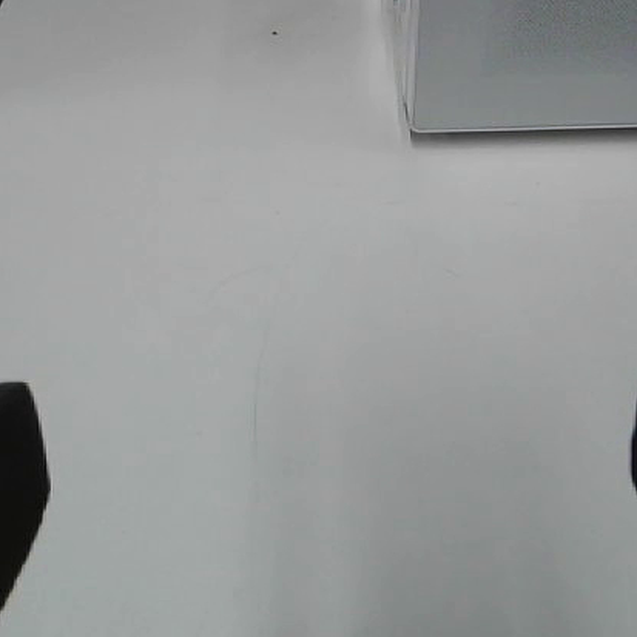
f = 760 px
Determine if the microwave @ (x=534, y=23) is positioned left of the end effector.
no

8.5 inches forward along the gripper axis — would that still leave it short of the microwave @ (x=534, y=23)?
yes

